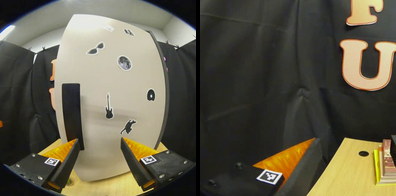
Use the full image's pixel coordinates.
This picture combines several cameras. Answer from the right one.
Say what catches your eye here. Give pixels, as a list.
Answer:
- wooden table (346,191)

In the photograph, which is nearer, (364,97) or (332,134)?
(364,97)

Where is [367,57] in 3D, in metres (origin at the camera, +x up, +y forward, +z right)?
(0.240, 0.683, 0.359)

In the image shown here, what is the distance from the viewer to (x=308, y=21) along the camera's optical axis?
77.5 cm

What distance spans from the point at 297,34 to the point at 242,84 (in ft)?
1.55

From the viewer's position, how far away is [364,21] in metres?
0.63

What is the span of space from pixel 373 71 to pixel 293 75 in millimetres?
443

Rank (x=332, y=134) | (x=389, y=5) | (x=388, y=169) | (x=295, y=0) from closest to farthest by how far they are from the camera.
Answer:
(x=388, y=169) < (x=389, y=5) < (x=295, y=0) < (x=332, y=134)

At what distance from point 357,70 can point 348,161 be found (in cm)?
55.5

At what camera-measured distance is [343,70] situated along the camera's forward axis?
780mm

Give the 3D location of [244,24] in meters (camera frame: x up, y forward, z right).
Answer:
(0.306, 0.512, -0.249)

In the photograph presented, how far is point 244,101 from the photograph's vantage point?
0.58 meters

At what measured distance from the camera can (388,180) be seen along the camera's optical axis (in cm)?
42.1

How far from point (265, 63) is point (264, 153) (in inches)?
18.88

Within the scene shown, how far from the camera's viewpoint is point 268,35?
64.0 cm

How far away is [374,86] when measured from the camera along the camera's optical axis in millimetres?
708

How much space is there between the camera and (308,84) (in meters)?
0.87
